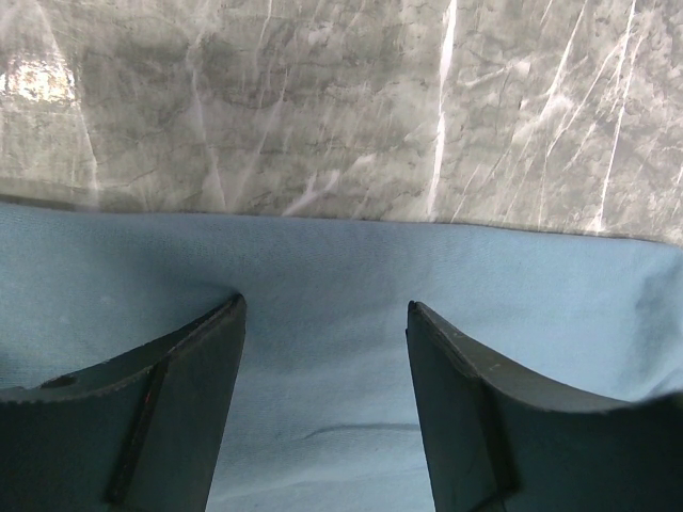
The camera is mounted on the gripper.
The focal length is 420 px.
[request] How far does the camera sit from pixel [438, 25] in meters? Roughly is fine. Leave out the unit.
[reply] 0.15
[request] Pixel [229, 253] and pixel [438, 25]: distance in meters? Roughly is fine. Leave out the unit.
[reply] 0.11
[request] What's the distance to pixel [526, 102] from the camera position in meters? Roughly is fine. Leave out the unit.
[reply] 0.18
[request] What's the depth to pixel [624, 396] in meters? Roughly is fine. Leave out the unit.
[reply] 0.28
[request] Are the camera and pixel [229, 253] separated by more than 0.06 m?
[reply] yes
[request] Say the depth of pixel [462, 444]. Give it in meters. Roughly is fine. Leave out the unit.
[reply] 0.08
